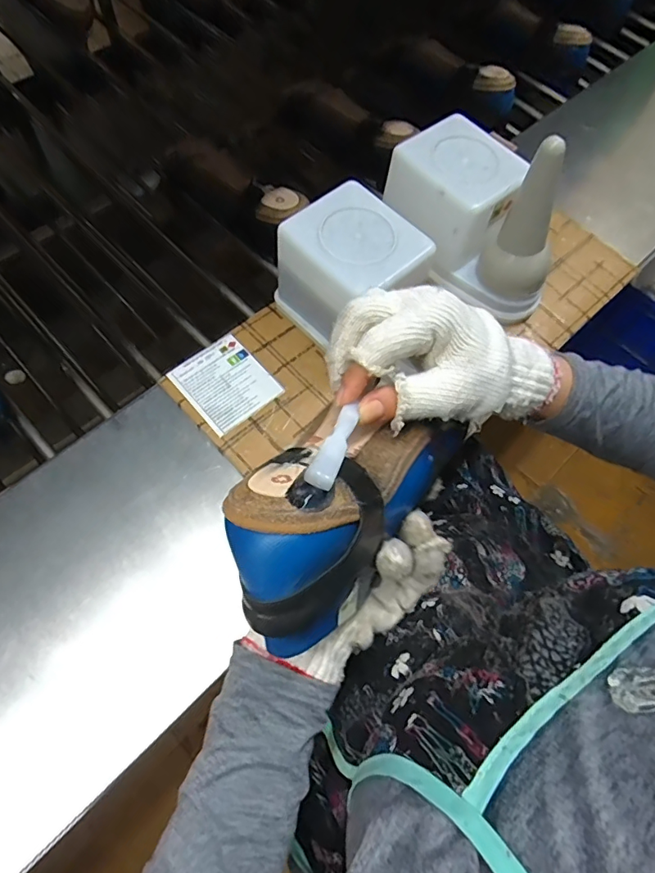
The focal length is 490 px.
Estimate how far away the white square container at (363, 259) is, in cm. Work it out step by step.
Opposite edges: (276, 305), (403, 217)
Real size ~ 14.2 cm
Size in pixels = sqrt((403 - 276)**2 + (305 - 217)**2) = 155 px
Distance from the camera = focal length * real size / size in pixels = 490 * 14.2 / 155 = 44.9 cm
